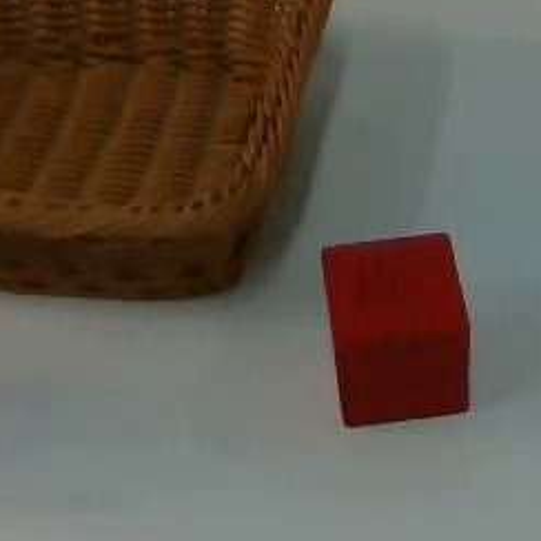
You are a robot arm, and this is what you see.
Q1. Edge to edge, how wide is the solid red cube?
A1. 4.7 centimeters

Q2. Farther one, the solid red cube or the basket?
A2. The basket

Q3. Give the true size of the solid red cube along its longest axis.
A3. 6.7 centimeters

Q4. Please determine how far apart the solid red cube located at (x=397, y=311) and the basket located at (x=9, y=107) are.
A4. 25.5 centimeters

